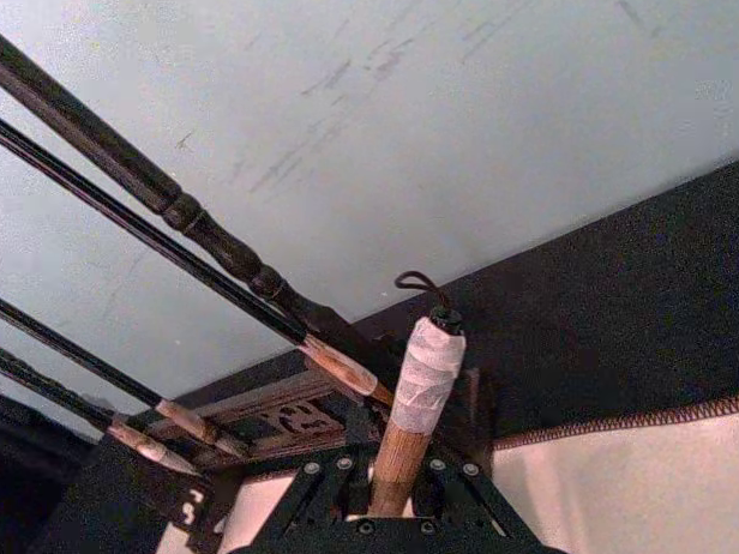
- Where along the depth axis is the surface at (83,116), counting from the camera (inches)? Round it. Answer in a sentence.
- The depth at the surface at (83,116) is 6 inches.
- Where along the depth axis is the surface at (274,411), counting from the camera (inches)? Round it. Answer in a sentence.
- The depth at the surface at (274,411) is 11 inches.
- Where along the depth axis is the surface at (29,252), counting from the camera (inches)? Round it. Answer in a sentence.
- The depth at the surface at (29,252) is 20 inches.
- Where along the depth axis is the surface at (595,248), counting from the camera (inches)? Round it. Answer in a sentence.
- The depth at the surface at (595,248) is 12 inches.
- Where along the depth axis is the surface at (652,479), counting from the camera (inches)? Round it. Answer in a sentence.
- The depth at the surface at (652,479) is 8 inches.
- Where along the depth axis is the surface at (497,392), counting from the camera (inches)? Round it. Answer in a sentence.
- The depth at the surface at (497,392) is 11 inches.
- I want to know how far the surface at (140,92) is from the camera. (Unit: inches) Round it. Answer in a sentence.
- In this image, the depth of the surface at (140,92) is roughly 13 inches.
